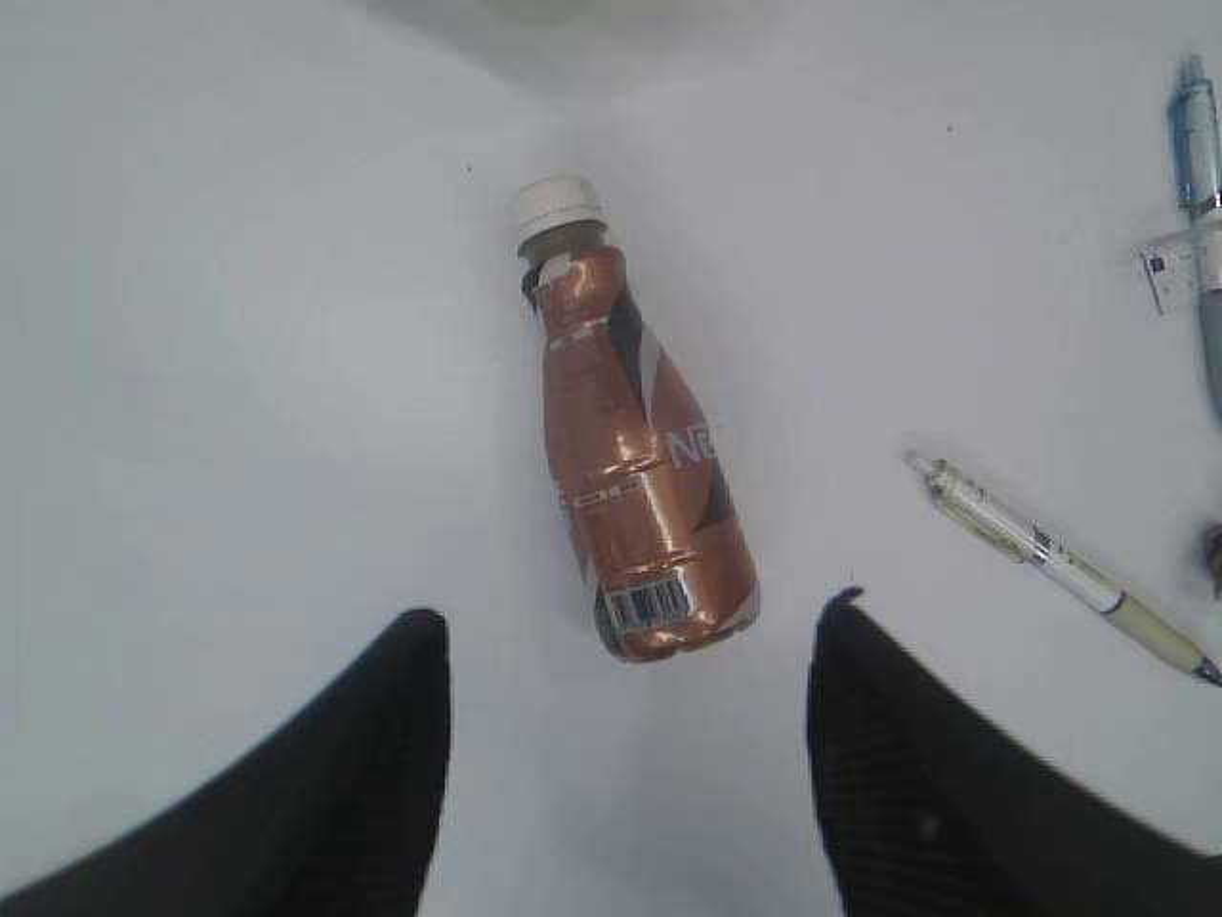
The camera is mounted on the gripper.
Question: How wide is the bottle at column 663, row 558, so I know how far to open the claw?
Answer: 5.0 centimetres.

Question: How long does the bottle at column 663, row 558 measure from end to end?
Answer: 16.2 centimetres.

Question: i need the depth for the bottle at column 663, row 558
Answer: 29.7 centimetres.

